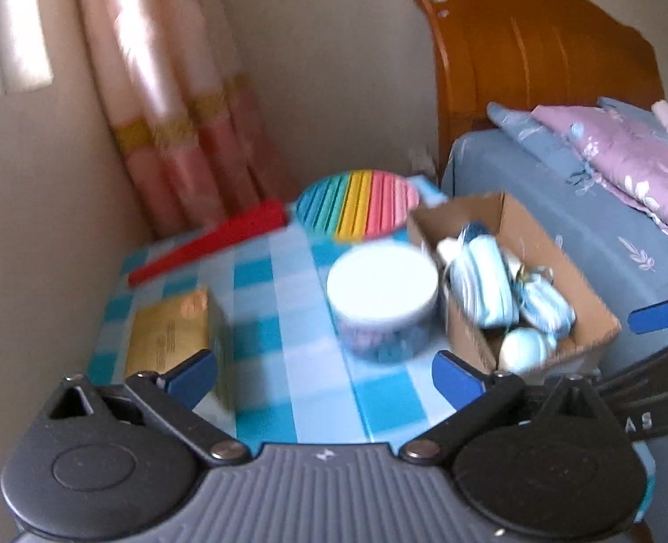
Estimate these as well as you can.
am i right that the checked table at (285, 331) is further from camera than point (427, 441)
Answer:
yes
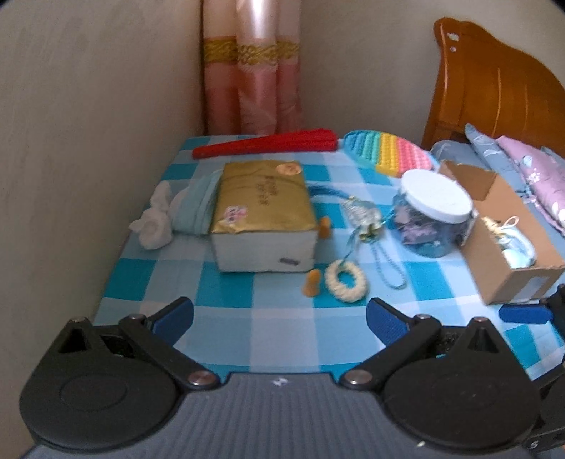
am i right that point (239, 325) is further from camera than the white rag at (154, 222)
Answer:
no
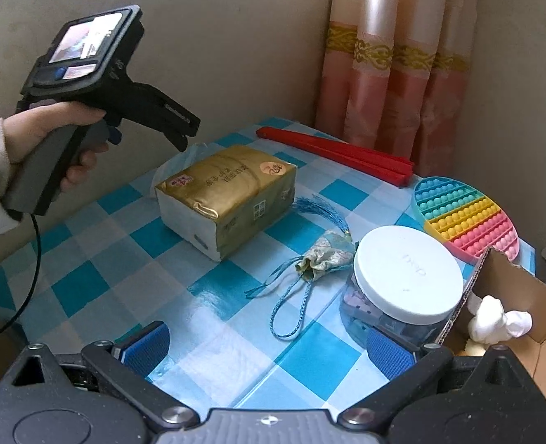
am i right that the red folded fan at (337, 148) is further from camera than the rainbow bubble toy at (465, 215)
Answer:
yes
